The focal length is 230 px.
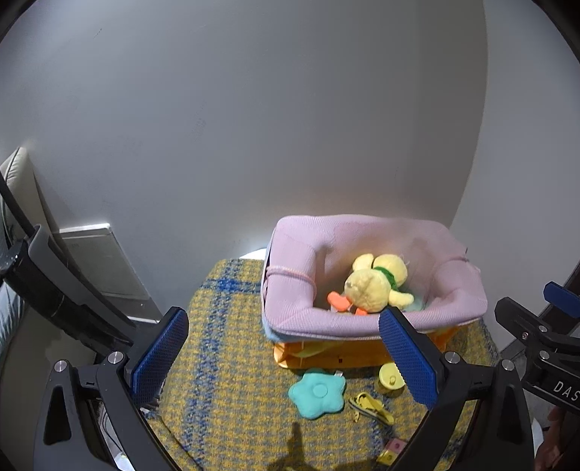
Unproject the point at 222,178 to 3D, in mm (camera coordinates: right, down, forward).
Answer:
(-130, -110, 427)

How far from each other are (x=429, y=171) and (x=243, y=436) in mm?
569

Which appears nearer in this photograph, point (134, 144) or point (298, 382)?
point (298, 382)

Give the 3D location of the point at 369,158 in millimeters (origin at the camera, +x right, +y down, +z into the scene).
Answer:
(148, -144, 401)

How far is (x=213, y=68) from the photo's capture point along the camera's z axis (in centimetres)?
29.8

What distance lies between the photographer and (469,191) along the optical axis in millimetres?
416

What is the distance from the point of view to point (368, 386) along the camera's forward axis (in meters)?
0.279

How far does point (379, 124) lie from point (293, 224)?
0.787 feet

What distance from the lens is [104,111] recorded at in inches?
12.10

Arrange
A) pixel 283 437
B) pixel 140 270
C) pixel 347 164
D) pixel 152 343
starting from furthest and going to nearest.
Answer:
pixel 140 270
pixel 347 164
pixel 283 437
pixel 152 343

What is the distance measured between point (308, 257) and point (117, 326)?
2.007 ft

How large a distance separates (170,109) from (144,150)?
104 mm

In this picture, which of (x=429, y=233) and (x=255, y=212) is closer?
(x=429, y=233)

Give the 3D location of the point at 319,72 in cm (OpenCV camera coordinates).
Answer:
(4.9, -26.6, 31.0)

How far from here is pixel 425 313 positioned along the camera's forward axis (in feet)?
0.728

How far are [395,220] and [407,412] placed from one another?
308 mm

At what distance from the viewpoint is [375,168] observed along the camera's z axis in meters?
0.412

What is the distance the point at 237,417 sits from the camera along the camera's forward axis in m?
0.240

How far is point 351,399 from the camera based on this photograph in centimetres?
25.3

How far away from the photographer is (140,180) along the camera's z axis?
41.7 centimetres

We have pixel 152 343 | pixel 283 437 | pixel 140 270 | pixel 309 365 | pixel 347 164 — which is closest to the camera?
pixel 152 343

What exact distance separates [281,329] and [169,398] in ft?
0.749

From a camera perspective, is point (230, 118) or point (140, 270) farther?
point (140, 270)
